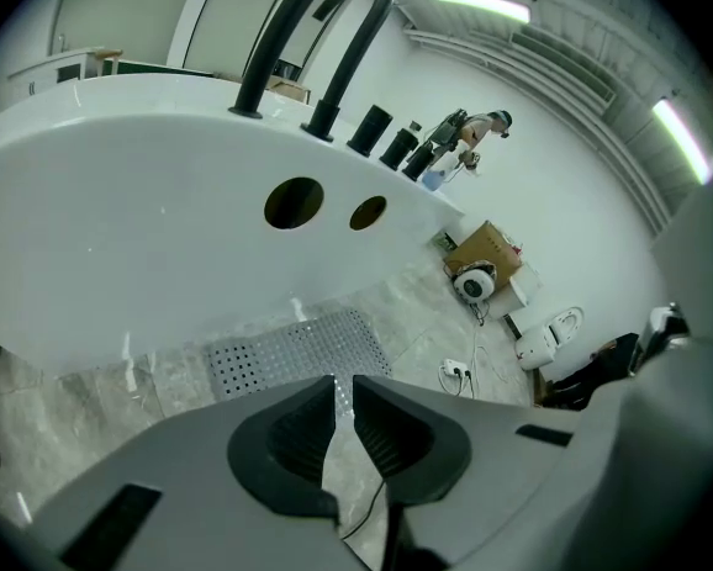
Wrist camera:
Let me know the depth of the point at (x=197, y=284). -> 27.7 centimetres
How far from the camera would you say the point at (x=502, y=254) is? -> 157.6 centimetres
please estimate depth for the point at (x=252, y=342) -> 51.0 centimetres
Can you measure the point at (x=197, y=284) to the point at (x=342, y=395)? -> 54.0 centimetres
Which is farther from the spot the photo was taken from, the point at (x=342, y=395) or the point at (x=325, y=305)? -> the point at (x=325, y=305)
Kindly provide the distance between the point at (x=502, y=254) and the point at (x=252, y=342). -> 211.1 centimetres
